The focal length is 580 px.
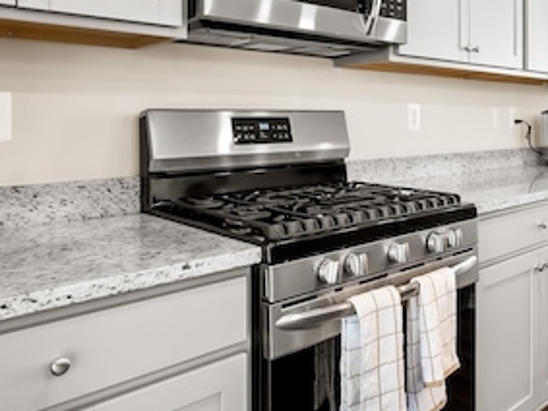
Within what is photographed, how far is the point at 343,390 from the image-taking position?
1.38 m

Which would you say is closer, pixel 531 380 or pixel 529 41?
pixel 531 380

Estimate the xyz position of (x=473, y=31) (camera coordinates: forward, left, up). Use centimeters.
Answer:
(228, -84, 73)

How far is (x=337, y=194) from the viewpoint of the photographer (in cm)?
180

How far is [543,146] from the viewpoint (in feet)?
10.4

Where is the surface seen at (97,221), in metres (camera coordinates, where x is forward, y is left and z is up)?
(1.67, 0.45, -0.04)

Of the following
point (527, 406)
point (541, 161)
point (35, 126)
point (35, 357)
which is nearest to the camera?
point (35, 357)

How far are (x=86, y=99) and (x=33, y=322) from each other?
854 millimetres

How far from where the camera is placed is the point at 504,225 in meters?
1.89

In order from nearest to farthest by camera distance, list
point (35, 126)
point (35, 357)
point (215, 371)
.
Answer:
point (35, 357), point (215, 371), point (35, 126)

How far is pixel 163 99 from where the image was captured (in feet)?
6.13

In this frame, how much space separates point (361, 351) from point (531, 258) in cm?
100

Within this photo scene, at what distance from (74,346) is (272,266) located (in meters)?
0.39

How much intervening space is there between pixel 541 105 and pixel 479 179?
3.28 ft

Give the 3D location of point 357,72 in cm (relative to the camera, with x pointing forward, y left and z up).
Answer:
(233, -35, 55)

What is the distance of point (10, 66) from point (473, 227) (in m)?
1.35

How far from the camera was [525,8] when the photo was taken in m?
2.53

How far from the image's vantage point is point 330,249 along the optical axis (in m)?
1.36

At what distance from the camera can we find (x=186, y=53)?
1.90m

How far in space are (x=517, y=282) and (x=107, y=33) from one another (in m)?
1.54

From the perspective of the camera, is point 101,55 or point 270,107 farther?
point 270,107

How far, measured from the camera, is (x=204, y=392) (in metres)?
1.24

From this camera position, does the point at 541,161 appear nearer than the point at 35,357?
No
